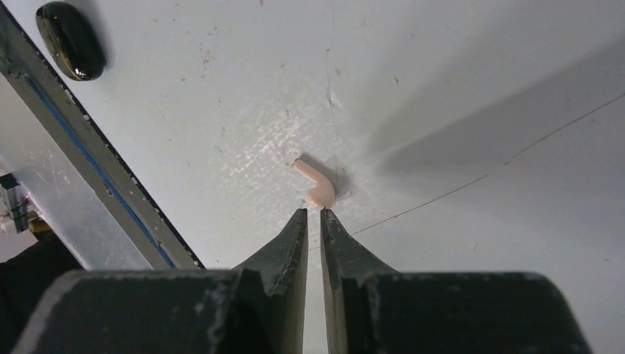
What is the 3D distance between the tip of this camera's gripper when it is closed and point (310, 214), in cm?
4.2

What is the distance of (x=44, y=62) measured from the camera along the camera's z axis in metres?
0.304

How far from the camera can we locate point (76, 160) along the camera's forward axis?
1.219 feet

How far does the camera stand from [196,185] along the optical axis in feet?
0.829

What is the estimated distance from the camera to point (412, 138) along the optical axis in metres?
0.133

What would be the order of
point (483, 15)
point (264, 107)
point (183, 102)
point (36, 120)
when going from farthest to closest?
point (36, 120), point (183, 102), point (264, 107), point (483, 15)

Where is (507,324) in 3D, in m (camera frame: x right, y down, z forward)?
(0.019, 0.015, 0.031)

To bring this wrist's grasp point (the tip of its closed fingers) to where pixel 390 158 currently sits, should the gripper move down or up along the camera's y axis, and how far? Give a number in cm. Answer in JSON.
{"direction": "up", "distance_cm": 2.6}

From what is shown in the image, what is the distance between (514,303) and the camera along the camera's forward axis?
1.28 inches

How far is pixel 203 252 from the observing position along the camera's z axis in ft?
1.004

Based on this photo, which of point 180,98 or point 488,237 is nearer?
point 488,237

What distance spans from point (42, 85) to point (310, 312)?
1.171ft

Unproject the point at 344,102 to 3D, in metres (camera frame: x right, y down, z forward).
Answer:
(0.013, -0.034, 0.143)

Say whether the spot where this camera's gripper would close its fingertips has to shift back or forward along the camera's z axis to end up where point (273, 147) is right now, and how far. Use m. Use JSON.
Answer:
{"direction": "forward", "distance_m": 0.033}

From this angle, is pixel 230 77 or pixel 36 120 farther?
pixel 36 120

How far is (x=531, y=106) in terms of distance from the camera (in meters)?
0.104

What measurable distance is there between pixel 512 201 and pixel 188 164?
0.700 ft

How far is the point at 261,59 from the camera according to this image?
0.157 metres

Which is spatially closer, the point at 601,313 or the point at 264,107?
the point at 601,313

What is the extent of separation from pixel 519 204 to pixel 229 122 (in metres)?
0.156

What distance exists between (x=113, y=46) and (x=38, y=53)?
0.476ft

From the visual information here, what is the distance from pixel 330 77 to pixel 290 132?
4.1cm

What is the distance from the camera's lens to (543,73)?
3.88 inches

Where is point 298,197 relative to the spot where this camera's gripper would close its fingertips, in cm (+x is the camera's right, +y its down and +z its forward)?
(-0.9, -0.6, 4.1)

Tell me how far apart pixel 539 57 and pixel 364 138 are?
0.230 ft

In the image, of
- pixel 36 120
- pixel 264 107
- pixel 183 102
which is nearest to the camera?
pixel 264 107

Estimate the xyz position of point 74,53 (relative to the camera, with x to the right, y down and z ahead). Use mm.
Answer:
(-171, -89, 222)
